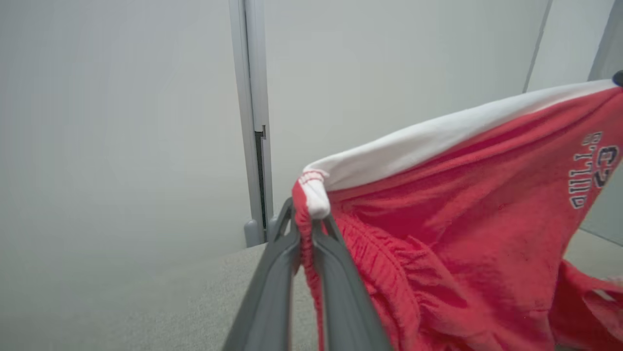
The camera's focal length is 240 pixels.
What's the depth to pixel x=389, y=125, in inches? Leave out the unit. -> 28.9
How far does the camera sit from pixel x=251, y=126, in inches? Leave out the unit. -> 22.8
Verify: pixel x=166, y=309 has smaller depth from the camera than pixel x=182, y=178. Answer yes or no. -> Yes
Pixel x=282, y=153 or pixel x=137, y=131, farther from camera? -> pixel x=282, y=153
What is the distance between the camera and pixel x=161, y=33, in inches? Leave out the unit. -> 17.1
